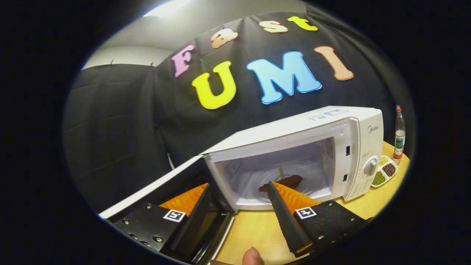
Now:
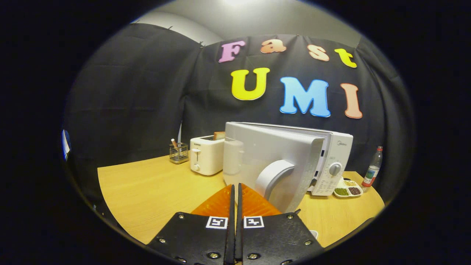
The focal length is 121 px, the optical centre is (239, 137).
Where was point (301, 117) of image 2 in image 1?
[291, 101]
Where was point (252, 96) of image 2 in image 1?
[225, 99]
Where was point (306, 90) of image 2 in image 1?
[281, 68]
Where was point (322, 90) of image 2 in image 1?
[298, 61]
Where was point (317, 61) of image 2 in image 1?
[276, 35]
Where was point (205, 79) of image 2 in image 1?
[169, 101]
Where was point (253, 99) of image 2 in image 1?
[228, 102]
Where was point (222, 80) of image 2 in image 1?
[187, 95]
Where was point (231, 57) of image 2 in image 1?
[186, 67]
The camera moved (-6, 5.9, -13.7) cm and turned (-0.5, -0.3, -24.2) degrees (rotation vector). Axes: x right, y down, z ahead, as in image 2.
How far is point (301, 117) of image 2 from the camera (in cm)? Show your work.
Same point in image 1: (291, 101)
Lens distortion: too large to triangulate
Estimated depth ≈ 69.3 cm
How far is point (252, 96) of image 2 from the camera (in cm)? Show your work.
Same point in image 1: (225, 99)
Lens distortion: too large to triangulate
Estimated depth ≈ 82.8 cm
